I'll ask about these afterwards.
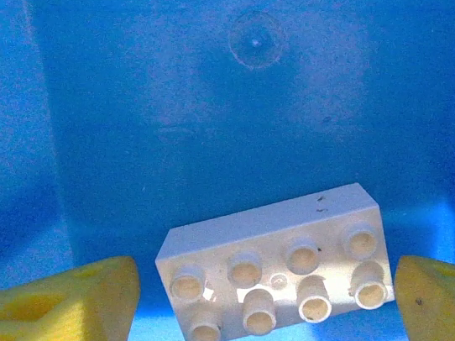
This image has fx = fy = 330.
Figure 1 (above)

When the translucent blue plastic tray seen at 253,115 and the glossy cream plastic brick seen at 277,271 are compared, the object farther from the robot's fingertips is the translucent blue plastic tray.
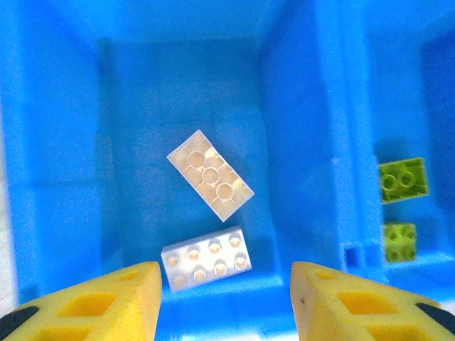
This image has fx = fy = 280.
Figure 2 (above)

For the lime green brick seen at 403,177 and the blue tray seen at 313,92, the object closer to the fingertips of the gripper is the blue tray.
